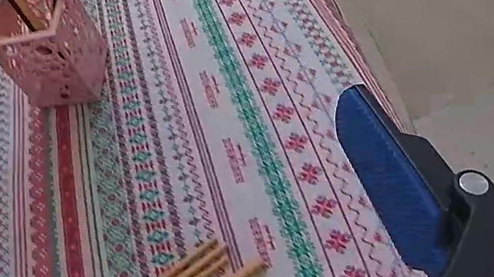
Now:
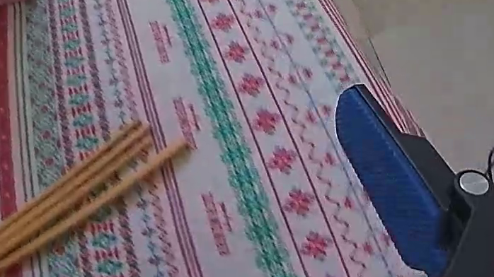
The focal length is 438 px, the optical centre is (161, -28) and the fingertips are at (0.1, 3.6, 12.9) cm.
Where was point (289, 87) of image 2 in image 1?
[359, 209]
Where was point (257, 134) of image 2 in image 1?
[329, 253]
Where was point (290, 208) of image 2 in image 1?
out of view
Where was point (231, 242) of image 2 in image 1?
out of view
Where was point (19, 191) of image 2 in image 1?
out of view
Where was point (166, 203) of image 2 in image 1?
out of view
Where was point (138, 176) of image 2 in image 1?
out of view
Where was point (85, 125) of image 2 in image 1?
[160, 241]
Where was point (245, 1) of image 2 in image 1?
[318, 121]
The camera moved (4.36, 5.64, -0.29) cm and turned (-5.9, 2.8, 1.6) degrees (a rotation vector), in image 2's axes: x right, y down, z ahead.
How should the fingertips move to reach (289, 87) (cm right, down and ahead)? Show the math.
Same point in image 1: (359, 209)
Lens distortion: too large to triangulate
Depth ≈ 26.7 cm
Right of the camera ≈ 8.2 cm
Down from the camera ≈ 7.4 cm
Offset = (right, down, depth) − fingertips = (8.2, 7.4, 26.7) − (0.1, 3.6, 12.9) = (8.1, 3.8, 13.8) cm
Between the fingers? no
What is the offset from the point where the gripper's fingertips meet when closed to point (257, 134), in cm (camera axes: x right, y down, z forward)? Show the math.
Same point in image 1: (329, 253)
Lens distortion: too large to triangulate
Depth ≈ 25.2 cm
Right of the camera ≈ 5.9 cm
Down from the camera ≈ 10.0 cm
Offset = (right, down, depth) − fingertips = (5.9, 10.0, 25.2) − (0.1, 3.6, 12.9) = (5.8, 6.4, 12.3) cm
Between the fingers? no
